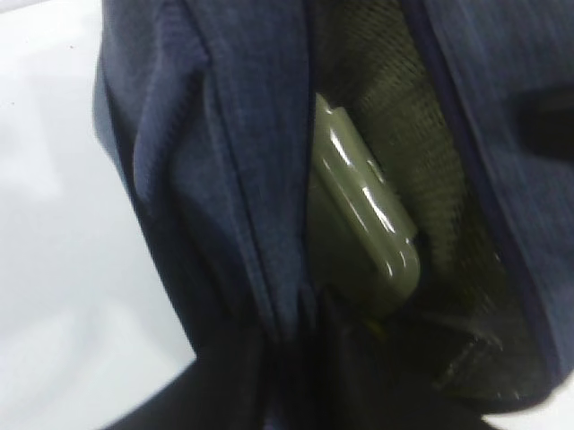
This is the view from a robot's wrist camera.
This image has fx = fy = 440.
Q: If you measured straight from the spot at pixel (249, 417) to the spot at pixel (49, 286) with a ruler, what would you get?
(A) 9.6 cm (B) 6.1 cm (C) 23.3 cm (D) 14.9 cm
A: C
Q: Please report the distance between the lens and the spot at pixel (92, 270).
(A) 17.7 cm (B) 26.8 cm
A: B
Q: ok so the spot at pixel (75, 55) and the spot at pixel (112, 401), which one is further away from the camera in this shot
(A) the spot at pixel (75, 55) (B) the spot at pixel (112, 401)
A: A
Q: between the spot at pixel (249, 417) and the spot at pixel (20, 270) which is further from camera
(A) the spot at pixel (20, 270) (B) the spot at pixel (249, 417)
A: A
Q: Say how far the spot at pixel (20, 270) is from the spot at pixel (75, 55).
(A) 35.7 cm (B) 72.3 cm (C) 8.7 cm (D) 17.7 cm
A: D
Q: I'd like the distance from the camera to the spot at pixel (49, 286).
(A) 25.9 cm (B) 41.1 cm
A: A
Q: distance camera the spot at pixel (13, 100)
(A) 31.4 cm (B) 16.9 cm
A: A
Q: Can you estimate how far the spot at pixel (13, 100) is from the spot at pixel (92, 270)?
(A) 28.7 cm (B) 40.7 cm (C) 14.3 cm (D) 20.3 cm
A: C
